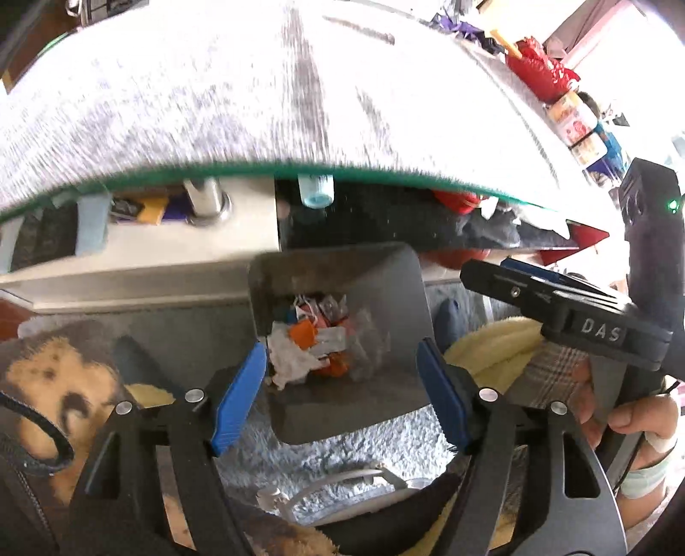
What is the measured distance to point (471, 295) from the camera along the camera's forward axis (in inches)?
24.31

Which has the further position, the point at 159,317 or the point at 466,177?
the point at 159,317

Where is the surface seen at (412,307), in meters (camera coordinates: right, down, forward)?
(0.078, 0.037, 0.292)

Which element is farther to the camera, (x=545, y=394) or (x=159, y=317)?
(x=159, y=317)

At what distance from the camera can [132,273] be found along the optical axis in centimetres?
22.4

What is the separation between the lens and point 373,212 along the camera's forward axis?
33.6 cm

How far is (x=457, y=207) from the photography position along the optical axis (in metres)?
0.377

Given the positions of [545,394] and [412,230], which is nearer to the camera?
[545,394]

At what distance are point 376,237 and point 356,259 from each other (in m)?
0.062

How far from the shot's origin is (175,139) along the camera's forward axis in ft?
0.323

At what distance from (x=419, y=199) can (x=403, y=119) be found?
0.229 metres

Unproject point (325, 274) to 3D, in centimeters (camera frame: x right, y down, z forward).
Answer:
(-1.9, -0.1, 26.9)

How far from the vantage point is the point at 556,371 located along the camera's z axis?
0.217 meters

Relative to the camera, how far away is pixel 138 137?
0.092 metres

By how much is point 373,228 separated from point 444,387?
26.6cm

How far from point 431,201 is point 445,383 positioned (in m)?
0.347

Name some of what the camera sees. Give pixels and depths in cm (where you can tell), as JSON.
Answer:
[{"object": "chrome leg", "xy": [206, 201], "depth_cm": 22.7}, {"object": "glass-edged counter", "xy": [257, 107]}, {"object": "clear plastic bag", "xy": [364, 342]}, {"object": "blue-capped bottle", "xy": [316, 195], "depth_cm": 28.1}, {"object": "dark gray bin", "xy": [385, 274], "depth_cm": 29.0}]

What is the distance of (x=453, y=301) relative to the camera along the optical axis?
0.578 m
